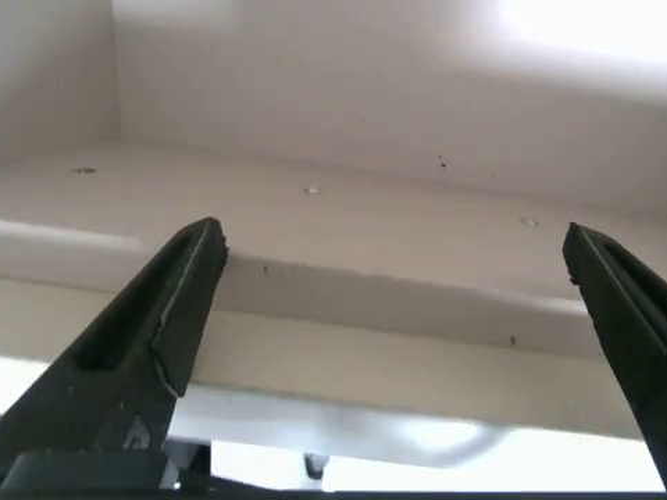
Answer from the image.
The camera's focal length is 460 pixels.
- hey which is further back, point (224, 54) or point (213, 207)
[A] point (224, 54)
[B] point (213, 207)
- A
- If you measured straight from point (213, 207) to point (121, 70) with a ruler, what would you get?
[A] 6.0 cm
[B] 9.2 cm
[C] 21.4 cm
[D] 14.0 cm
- D
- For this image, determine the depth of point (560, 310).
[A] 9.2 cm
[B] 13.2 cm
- B
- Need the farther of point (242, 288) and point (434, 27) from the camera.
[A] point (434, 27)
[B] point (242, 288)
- A
